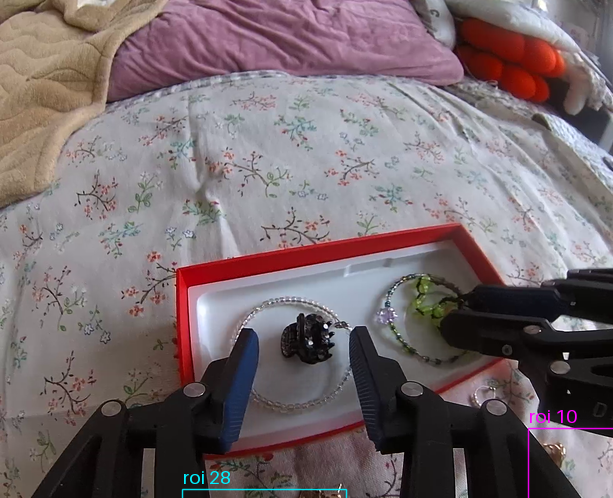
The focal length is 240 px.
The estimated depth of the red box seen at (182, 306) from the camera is 13.1 cm.
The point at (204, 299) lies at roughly 14.6 cm from the camera.
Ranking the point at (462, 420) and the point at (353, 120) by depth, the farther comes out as the point at (353, 120).
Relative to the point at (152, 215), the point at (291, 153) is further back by 5.1 cm.
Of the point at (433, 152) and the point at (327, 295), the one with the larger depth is the point at (433, 152).
